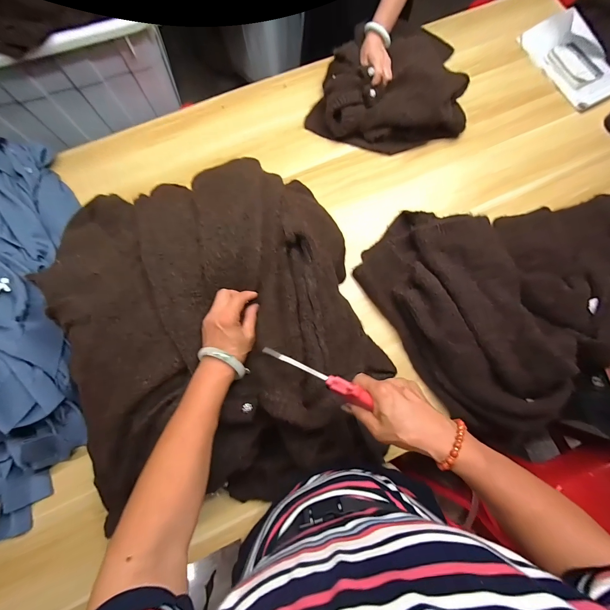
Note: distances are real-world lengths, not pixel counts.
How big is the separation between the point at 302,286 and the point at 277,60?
1.273m

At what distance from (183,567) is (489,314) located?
601 mm

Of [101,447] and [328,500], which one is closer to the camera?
[328,500]

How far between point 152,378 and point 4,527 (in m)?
0.463

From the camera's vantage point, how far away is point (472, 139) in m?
0.743

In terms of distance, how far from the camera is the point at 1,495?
0.518 meters

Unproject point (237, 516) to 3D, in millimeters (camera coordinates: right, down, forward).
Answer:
(-128, 403, 533)

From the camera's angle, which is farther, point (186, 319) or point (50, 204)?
point (50, 204)

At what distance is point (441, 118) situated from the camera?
642 millimetres

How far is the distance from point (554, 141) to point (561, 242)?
27.5 cm

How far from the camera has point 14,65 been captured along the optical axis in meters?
0.778

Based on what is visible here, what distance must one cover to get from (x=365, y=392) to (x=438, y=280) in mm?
343

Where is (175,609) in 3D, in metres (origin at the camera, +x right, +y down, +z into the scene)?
(-0.107, 0.251, 0.231)

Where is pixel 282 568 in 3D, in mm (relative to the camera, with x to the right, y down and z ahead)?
(-19, 223, 237)

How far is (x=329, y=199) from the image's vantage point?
0.694 m

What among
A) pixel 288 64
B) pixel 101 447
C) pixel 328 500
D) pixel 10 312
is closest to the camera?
pixel 328 500

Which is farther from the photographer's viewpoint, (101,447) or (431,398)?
(431,398)

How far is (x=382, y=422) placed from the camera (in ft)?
1.117

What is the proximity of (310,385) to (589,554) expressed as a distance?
332mm

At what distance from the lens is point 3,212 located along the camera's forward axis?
596 mm

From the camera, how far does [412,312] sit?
572 mm

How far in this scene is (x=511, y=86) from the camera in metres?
0.817

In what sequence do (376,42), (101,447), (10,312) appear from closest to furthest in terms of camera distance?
(101,447) → (10,312) → (376,42)
